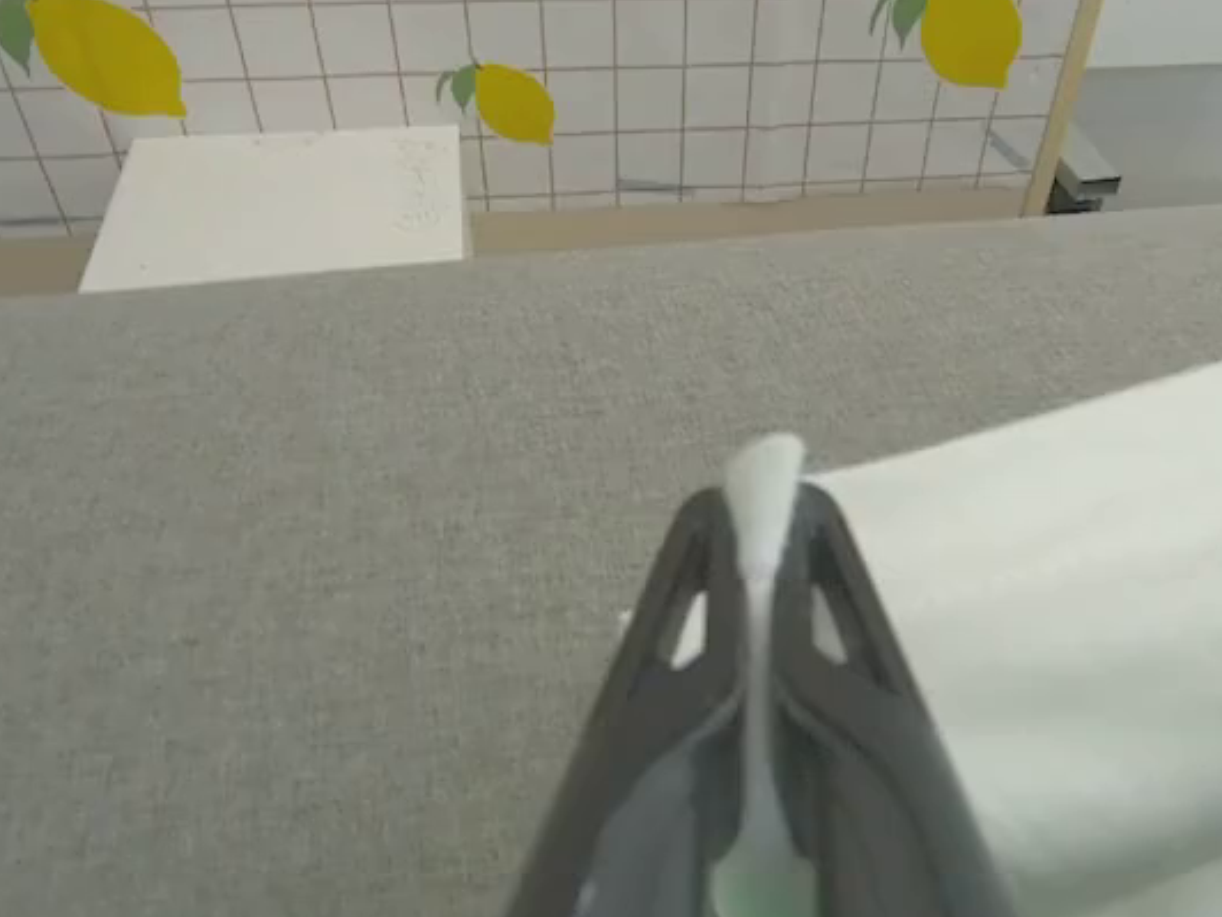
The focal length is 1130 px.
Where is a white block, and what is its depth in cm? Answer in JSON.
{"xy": [274, 207], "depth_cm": 74.3}
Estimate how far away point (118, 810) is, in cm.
20.1
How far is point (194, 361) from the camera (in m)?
0.303
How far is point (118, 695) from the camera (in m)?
0.219
